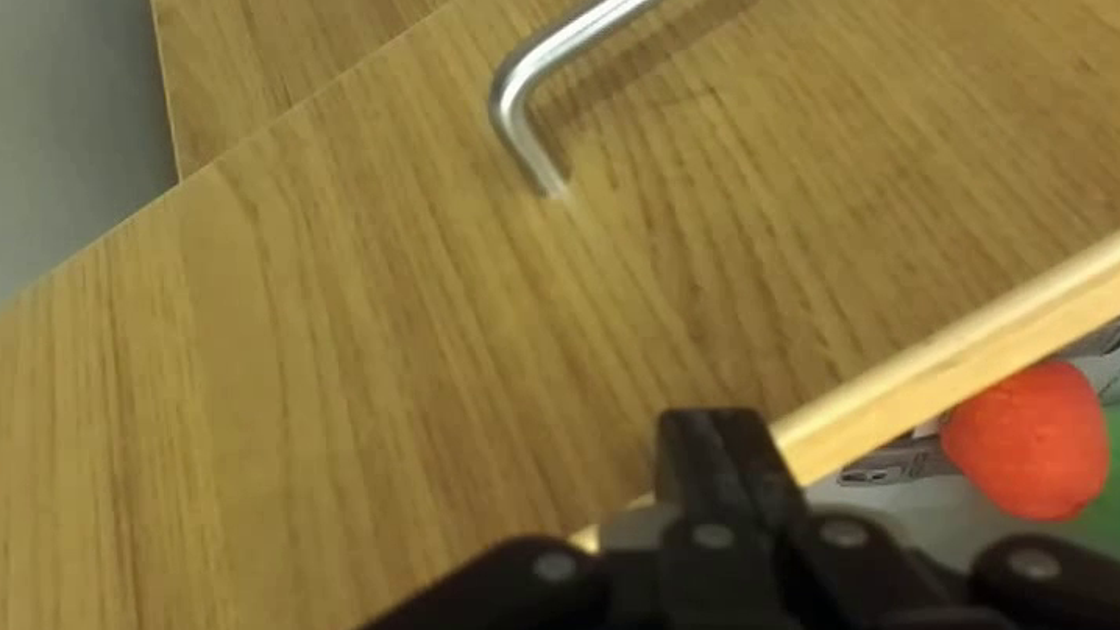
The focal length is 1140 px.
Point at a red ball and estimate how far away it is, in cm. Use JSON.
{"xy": [1025, 432], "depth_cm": 38.4}
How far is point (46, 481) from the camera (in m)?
0.260
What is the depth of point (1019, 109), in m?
0.180
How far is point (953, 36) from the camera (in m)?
0.194
